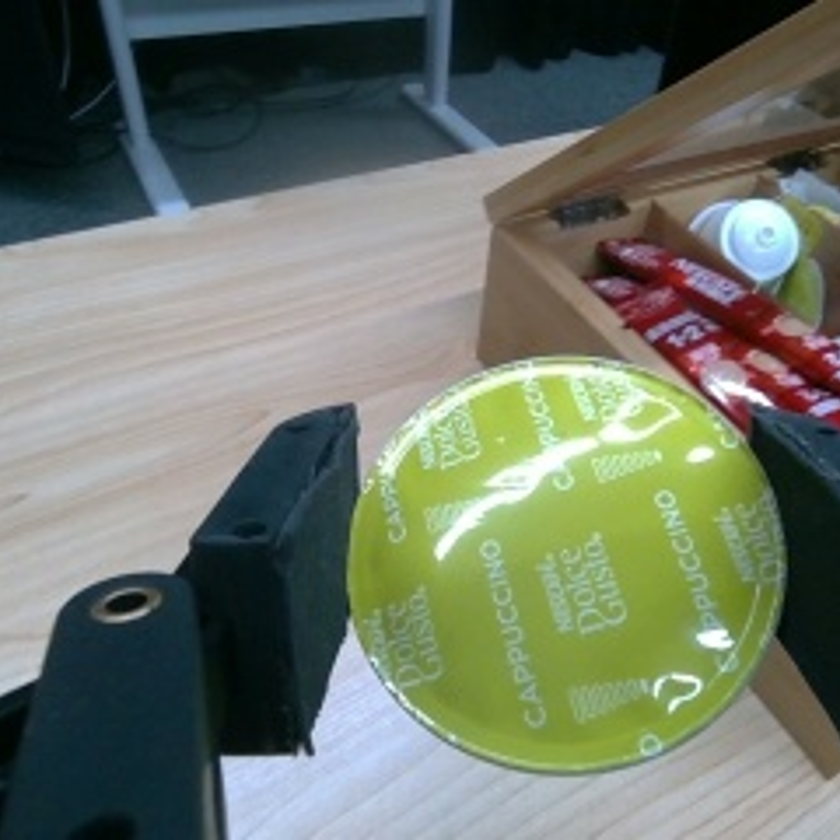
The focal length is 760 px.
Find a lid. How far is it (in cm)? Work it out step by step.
Location: (565, 558)
Edges: (351, 565), (782, 565)
Apparent size = 782 − 351 = 431 px
Actual size ≈ 4.4 cm
Distance from the camera = focal length × actual size ÷ apparent size = 760 × 4.4 ÷ 431 = 7.8 cm
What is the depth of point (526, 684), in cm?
7.2
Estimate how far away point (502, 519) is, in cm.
7.9
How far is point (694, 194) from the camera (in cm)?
36.0
